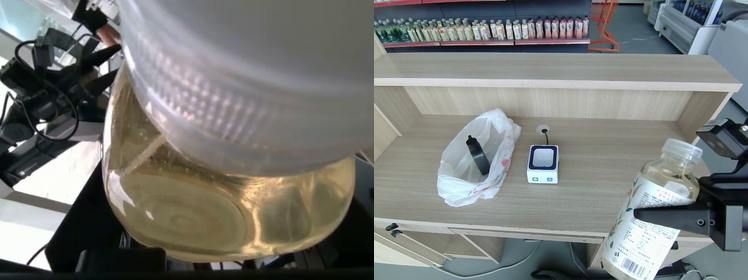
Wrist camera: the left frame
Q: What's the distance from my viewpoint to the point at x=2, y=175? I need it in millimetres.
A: 608 mm
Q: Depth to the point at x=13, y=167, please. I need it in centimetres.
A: 61.2 cm
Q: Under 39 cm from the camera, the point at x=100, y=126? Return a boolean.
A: false
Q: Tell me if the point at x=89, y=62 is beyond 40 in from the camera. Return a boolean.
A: false
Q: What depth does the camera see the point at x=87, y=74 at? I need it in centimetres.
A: 52.9 cm
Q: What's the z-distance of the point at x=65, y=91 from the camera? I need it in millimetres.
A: 523 mm
